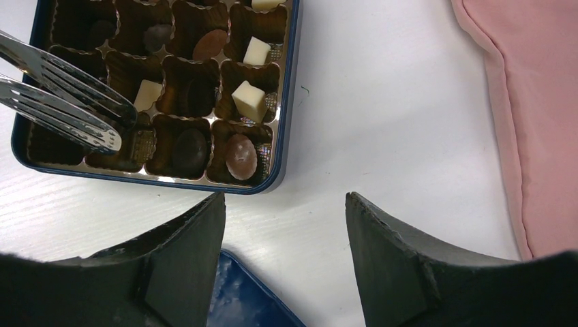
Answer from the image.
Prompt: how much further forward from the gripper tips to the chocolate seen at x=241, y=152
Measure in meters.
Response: about 0.067 meters

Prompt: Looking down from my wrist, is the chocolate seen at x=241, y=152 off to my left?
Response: yes

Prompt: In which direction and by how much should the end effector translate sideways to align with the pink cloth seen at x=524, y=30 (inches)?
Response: 7.4 inches to the right

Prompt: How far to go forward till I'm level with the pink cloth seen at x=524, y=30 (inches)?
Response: about 5.8 inches

